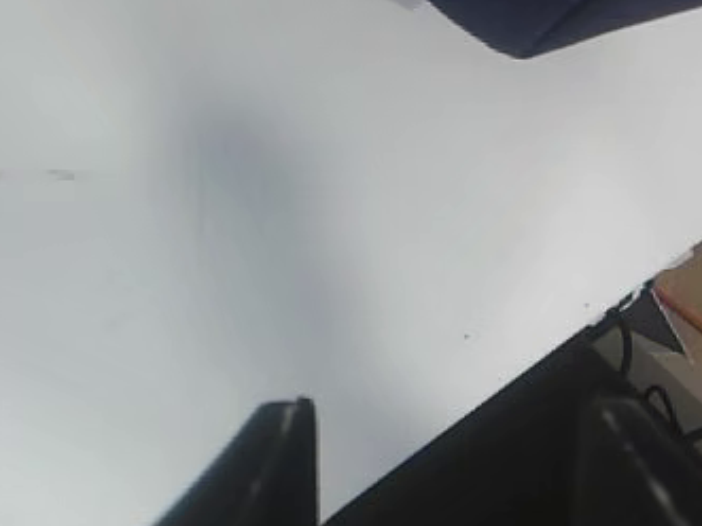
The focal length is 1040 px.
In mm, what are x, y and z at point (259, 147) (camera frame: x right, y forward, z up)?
(-29, 329, 36)

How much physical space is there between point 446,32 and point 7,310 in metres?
0.161

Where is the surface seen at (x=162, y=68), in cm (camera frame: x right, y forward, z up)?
(-5.7, 31.8, 5.9)

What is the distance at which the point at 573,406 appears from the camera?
31.12 inches

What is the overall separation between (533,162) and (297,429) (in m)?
0.259

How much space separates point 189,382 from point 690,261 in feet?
3.179

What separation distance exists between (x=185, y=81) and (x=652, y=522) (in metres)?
0.255

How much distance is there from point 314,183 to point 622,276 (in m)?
0.118

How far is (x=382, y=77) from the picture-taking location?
0.336 meters

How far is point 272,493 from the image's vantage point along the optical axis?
0.096 metres

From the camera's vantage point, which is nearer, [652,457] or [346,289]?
[652,457]

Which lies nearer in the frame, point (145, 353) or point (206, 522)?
point (206, 522)

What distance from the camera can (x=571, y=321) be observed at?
365 mm

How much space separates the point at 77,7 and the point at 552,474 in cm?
53.7

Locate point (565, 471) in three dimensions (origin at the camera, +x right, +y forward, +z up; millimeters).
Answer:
(153, 745, -149)

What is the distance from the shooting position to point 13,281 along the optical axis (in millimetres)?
314

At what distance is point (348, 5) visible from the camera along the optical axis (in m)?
0.331

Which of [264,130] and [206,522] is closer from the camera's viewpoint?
[206,522]

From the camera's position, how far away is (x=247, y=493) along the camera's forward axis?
9.6 centimetres

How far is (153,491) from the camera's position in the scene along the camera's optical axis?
0.333 meters

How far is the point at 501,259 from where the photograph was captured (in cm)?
35.5
